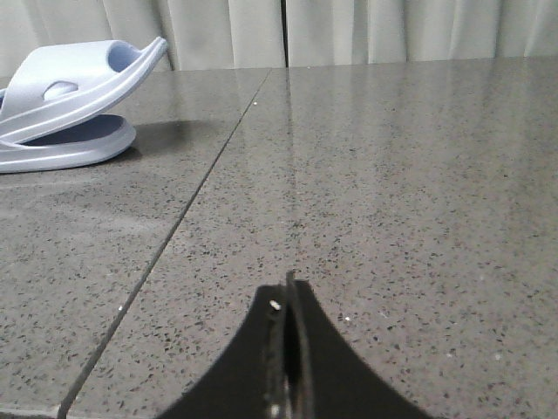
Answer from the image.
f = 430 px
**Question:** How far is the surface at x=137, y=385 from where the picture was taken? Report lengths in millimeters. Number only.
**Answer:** 186

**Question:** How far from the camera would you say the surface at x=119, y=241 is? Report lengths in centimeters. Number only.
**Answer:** 28.7

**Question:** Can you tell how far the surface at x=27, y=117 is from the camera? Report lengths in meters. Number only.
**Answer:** 0.374

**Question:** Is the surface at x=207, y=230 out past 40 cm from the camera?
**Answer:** No

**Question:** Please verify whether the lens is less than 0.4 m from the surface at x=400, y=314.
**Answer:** Yes

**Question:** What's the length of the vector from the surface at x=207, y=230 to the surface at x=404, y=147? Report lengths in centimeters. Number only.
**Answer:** 20.3

